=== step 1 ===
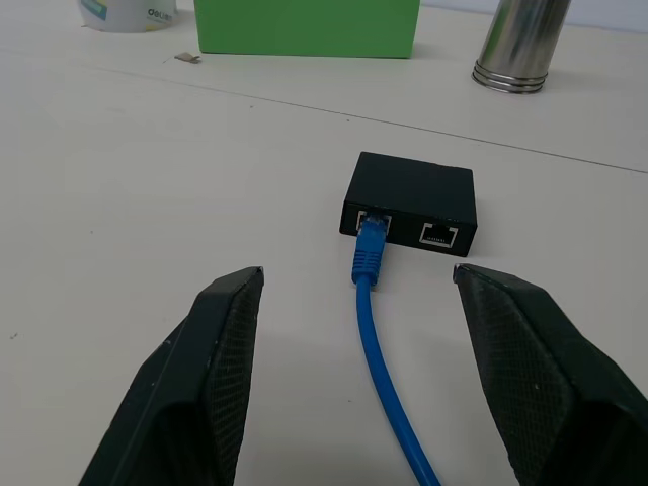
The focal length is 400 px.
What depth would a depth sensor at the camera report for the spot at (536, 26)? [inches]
12.0 in.
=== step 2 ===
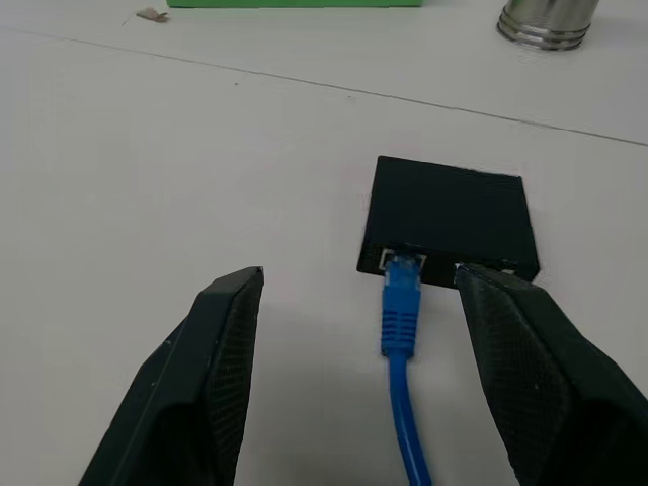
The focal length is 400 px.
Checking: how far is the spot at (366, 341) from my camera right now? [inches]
4.9 in.
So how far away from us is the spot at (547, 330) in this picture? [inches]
2.6 in.
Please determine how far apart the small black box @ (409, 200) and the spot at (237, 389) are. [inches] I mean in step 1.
4.8 in.
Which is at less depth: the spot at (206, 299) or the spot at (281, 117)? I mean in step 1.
The spot at (206, 299).
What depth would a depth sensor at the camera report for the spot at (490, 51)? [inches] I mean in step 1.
13.0 in.
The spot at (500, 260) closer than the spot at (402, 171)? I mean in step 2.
Yes.
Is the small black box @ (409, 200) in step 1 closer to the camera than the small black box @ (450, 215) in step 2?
No.
